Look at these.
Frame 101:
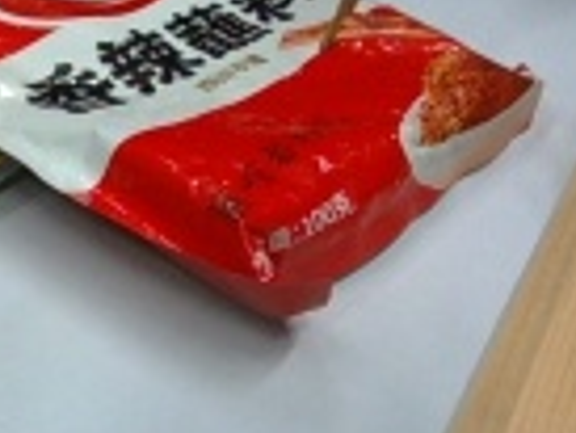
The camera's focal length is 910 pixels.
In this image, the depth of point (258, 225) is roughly 20 cm.
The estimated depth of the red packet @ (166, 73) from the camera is 26 cm.
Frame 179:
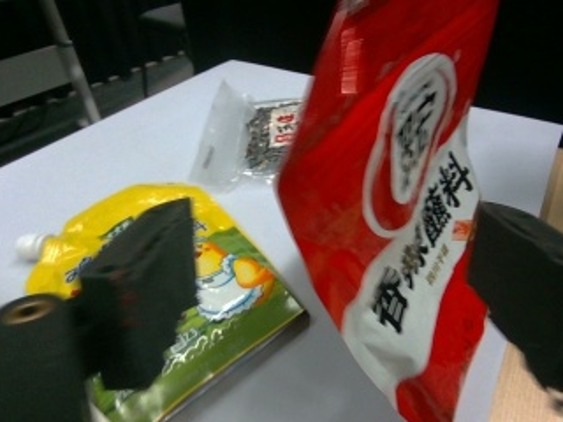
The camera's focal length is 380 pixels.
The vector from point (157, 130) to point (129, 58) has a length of 189 cm.
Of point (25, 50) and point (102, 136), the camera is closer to point (102, 136).
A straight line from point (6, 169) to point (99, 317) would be 44 cm long.
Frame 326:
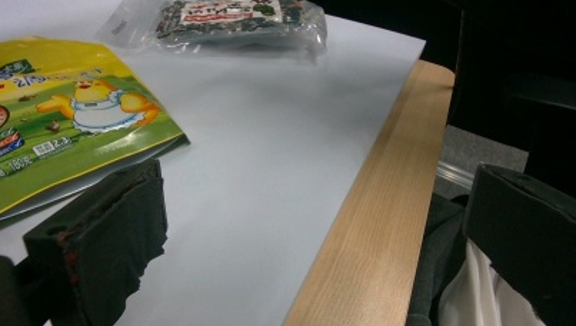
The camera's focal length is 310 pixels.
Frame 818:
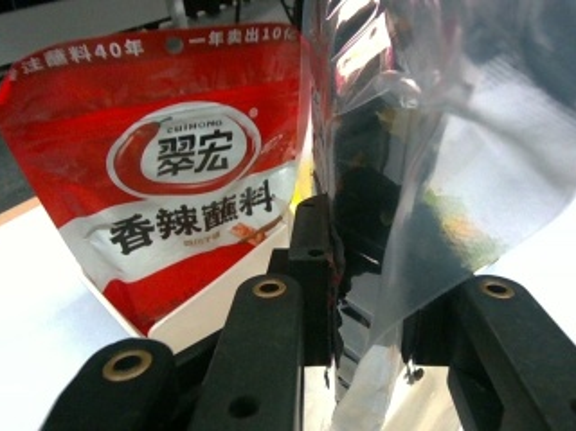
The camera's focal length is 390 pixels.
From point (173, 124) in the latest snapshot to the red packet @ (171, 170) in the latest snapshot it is 3 cm.
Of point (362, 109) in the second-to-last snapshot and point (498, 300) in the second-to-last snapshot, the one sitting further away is point (362, 109) in the second-to-last snapshot.
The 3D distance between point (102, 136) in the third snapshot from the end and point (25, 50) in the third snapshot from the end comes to 136 cm.
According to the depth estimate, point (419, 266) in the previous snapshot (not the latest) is 23 cm from the camera.
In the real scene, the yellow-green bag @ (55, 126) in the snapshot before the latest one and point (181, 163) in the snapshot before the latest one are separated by 8 cm, point to point.
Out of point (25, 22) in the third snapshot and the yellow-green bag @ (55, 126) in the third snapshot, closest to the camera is the yellow-green bag @ (55, 126) in the third snapshot.
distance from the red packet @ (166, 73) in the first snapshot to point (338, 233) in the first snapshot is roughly 8 cm
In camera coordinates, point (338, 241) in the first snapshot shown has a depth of 22 cm.
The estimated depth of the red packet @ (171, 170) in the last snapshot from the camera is 23 cm.
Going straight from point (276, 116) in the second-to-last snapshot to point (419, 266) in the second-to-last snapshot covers 16 cm.
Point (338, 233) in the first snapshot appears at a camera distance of 22 cm.
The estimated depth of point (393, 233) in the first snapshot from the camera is 24 cm.
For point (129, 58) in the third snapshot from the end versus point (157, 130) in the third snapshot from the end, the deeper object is point (129, 58) in the third snapshot from the end.
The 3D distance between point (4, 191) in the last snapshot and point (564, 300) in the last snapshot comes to 155 cm.
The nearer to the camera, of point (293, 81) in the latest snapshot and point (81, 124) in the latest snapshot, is point (81, 124) in the latest snapshot.
